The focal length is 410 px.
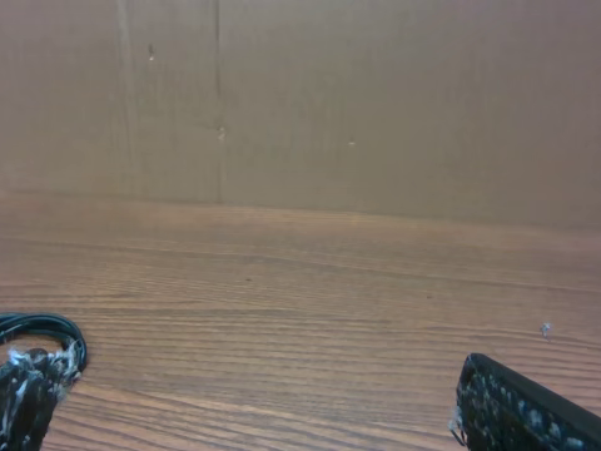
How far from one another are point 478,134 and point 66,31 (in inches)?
23.55

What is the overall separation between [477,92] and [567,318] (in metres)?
0.301

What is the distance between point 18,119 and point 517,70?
73.0 centimetres

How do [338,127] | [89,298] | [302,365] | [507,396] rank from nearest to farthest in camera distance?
[507,396]
[302,365]
[89,298]
[338,127]

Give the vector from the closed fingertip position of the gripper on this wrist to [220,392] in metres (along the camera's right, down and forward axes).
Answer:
(-0.053, 0.096, 0.217)

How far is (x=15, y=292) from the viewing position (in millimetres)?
407

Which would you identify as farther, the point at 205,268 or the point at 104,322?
the point at 205,268

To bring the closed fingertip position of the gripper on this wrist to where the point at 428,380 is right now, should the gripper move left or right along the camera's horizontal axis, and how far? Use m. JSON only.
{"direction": "right", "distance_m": 0.112}

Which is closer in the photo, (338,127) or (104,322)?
(104,322)

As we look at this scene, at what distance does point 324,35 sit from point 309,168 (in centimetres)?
18.1

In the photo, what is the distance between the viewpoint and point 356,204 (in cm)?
62.9

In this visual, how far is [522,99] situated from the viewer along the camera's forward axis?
0.556 m

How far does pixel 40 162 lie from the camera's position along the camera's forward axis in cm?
63.2

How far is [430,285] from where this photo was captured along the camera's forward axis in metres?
0.464

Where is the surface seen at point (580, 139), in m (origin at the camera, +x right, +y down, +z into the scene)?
(0.371, -0.114, 0.572)

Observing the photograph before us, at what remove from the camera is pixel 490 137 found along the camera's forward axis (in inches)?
22.77

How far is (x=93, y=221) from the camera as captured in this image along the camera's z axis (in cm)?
56.6

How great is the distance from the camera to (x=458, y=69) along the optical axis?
0.546 m

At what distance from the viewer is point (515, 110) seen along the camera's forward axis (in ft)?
1.846

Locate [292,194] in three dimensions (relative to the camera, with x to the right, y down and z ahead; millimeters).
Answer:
(-14, -47, 629)

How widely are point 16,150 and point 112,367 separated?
49.6cm

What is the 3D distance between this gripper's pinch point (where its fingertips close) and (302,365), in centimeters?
26.3

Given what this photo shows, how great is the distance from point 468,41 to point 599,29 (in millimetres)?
146

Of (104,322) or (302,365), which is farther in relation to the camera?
(104,322)

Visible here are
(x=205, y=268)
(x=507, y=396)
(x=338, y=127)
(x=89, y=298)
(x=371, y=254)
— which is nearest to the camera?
(x=507, y=396)

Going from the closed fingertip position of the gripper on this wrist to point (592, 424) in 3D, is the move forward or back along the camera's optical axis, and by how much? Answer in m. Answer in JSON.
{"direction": "back", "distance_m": 0.028}

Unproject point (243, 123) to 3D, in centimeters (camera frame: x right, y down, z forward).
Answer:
(-8.4, -14.9, 59.0)
